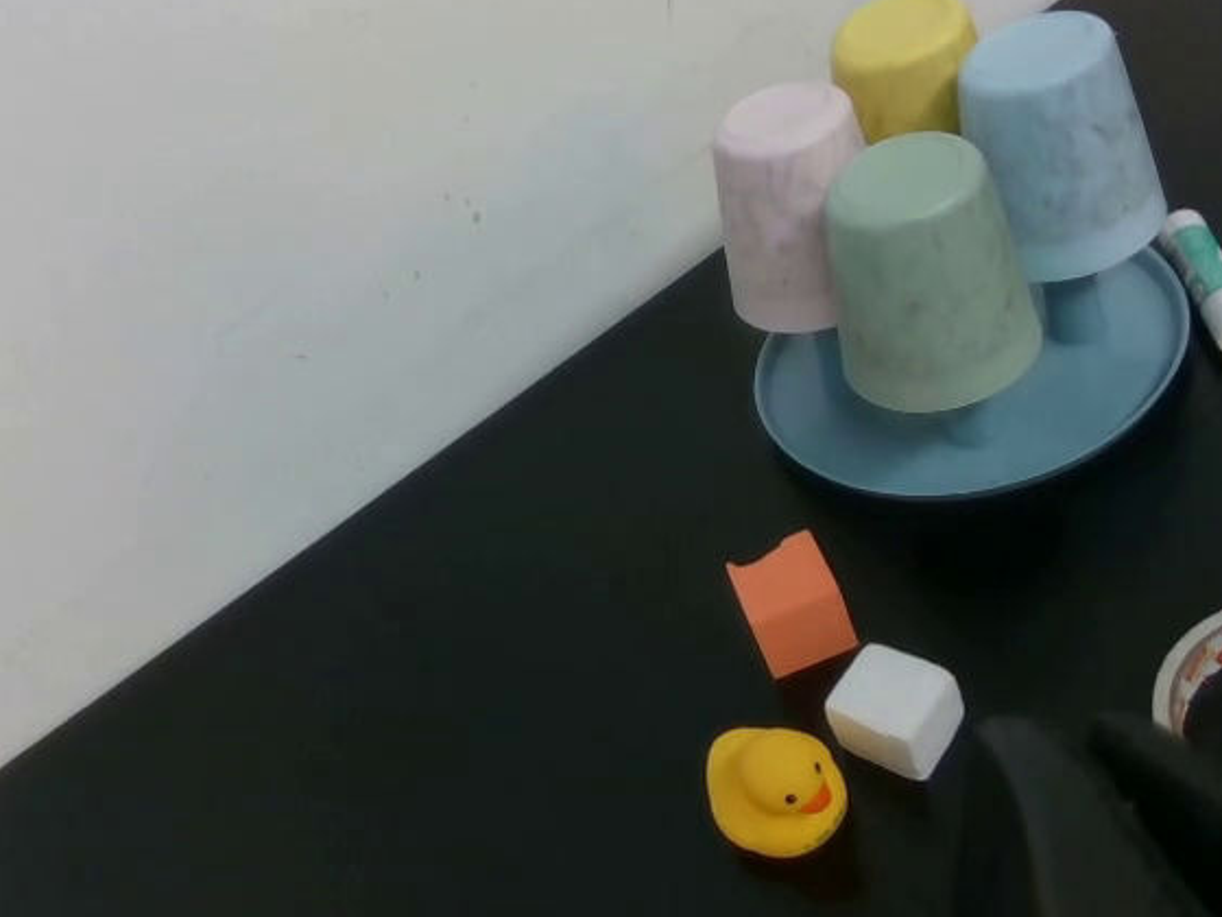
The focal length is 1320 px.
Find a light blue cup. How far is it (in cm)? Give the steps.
Position in the image: (1065, 147)
Endpoints: (1019, 23), (1098, 270)
Size in the image = √((1098 - 1019)² + (270 - 23)²) = 259 px
Real size ≈ 9.8 cm
Depth = focal length · real size / size in the image = 1320 · 9.8 / 259 = 49.9 cm
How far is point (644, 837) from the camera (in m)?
0.473
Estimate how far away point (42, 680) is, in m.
0.648
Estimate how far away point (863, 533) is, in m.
0.542
